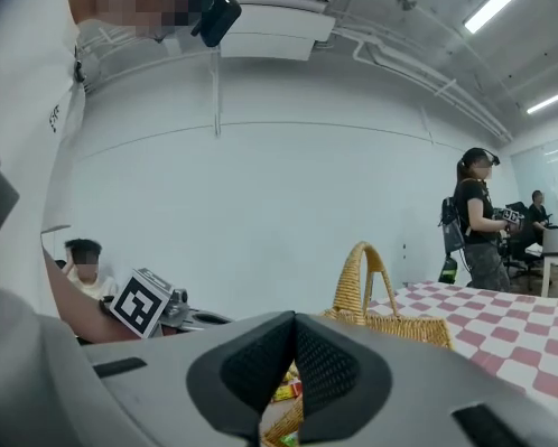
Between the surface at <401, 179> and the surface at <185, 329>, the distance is 1.98 m.
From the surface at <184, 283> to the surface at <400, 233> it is 1.94 m.
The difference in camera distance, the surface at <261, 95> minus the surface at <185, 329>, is 1.19 m.
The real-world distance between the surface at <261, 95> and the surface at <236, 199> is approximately 1.03 m.
